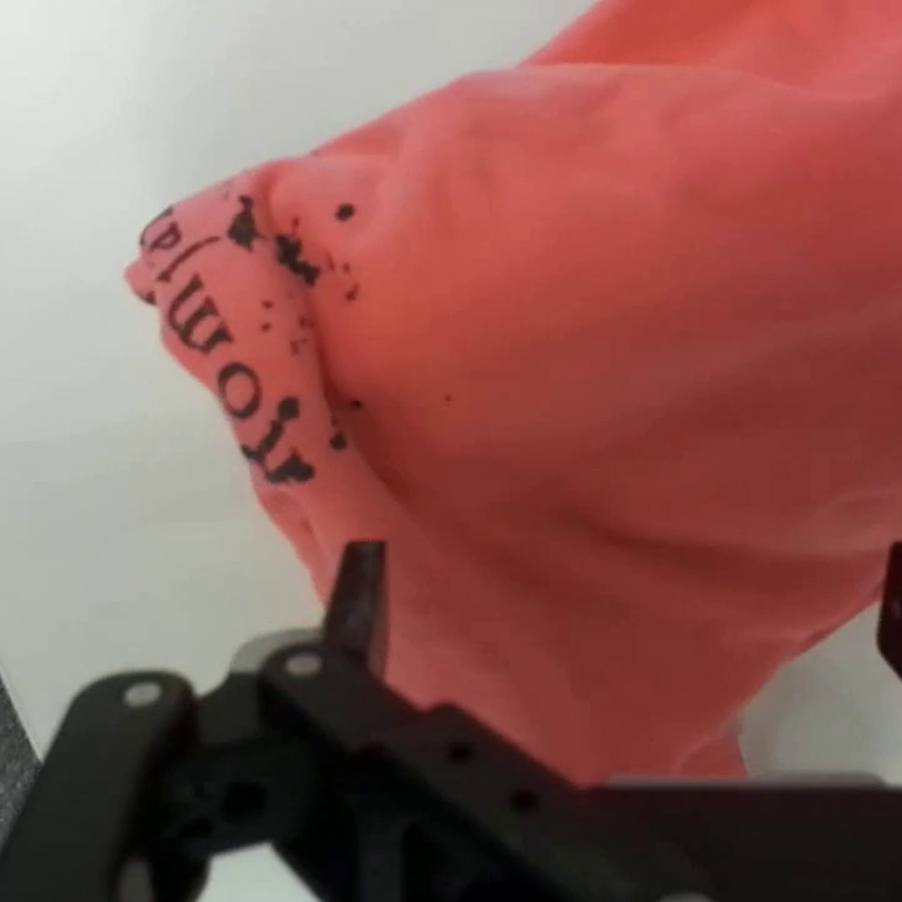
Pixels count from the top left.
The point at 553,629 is 2.4 in above the work surface.
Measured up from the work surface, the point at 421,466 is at 2.8 in.
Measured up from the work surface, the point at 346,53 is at 0.0 in.
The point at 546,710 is 2.6 in above the work surface.
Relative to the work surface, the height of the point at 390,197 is 2.6 in.
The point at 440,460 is 2.8 in above the work surface.
